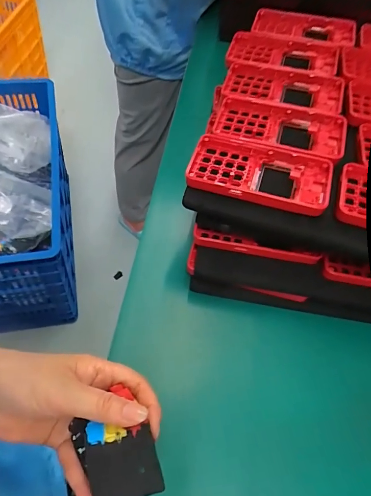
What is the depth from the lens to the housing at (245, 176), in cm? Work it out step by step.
Edges: (190, 159), (330, 190)
Real size parallel to the image plane ~ 13.2 cm
Size in pixels = sqrt((330 - 190)**2 + (190 - 159)**2) = 143 px
Focal length ~ 350 px
Depth = focal length * real size / size in pixels = 350 * 13.2 / 143 = 32.3 cm
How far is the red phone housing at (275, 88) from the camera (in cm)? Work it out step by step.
Edges: (225, 77), (343, 96)
Real size parallel to the image plane ~ 13.1 cm
Size in pixels = sqrt((343 - 225)**2 + (96 - 77)**2) = 120 px
Depth = focal length * real size / size in pixels = 350 * 13.1 / 120 = 38.2 cm
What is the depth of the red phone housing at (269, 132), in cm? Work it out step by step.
Edges: (212, 112), (345, 142)
Real size parallel to the image plane ~ 13.8 cm
Size in pixels = sqrt((345 - 212)**2 + (142 - 112)**2) = 136 px
Depth = focal length * real size / size in pixels = 350 * 13.8 / 136 = 35.5 cm
